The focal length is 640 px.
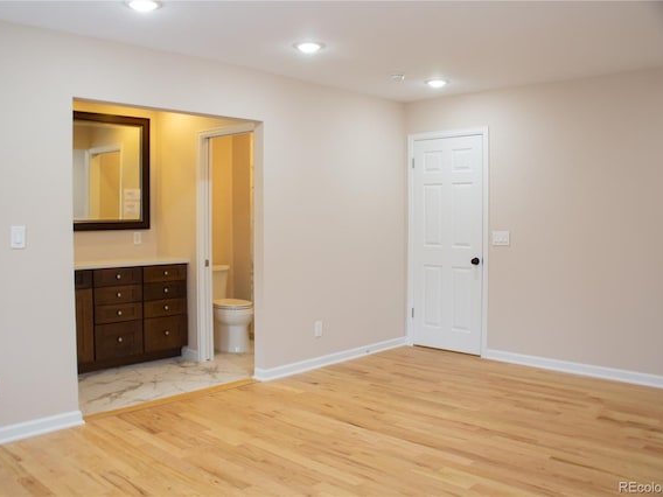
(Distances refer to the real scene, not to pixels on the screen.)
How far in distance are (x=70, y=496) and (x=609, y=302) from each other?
396 centimetres

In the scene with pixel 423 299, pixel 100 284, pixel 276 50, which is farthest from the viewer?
pixel 423 299

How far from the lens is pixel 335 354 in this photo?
5470mm

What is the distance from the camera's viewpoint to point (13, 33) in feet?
11.5

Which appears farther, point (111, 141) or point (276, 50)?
point (111, 141)

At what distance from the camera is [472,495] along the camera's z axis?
2907mm

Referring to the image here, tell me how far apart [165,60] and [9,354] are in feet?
6.77

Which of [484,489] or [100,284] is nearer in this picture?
[484,489]

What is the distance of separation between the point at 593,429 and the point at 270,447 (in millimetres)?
1901

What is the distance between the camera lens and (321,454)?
340 cm

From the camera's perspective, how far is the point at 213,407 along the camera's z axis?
4191 mm

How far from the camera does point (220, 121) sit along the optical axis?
5.24 meters

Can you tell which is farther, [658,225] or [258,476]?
[658,225]

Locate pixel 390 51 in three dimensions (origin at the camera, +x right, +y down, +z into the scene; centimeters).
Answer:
(39, -130, 421)

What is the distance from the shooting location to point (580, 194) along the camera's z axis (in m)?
5.05

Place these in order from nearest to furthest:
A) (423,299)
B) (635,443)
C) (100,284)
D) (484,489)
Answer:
1. (484,489)
2. (635,443)
3. (100,284)
4. (423,299)

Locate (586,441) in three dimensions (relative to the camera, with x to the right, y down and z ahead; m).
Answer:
(1.42, 1.08, 3.59)

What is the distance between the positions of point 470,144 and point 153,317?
3.13 m

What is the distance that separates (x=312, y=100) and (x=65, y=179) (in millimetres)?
2195

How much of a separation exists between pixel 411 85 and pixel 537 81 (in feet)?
3.28

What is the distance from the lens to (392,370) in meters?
5.22

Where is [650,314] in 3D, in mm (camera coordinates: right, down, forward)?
(2353, 486, 4743)

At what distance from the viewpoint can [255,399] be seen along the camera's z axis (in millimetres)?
4383
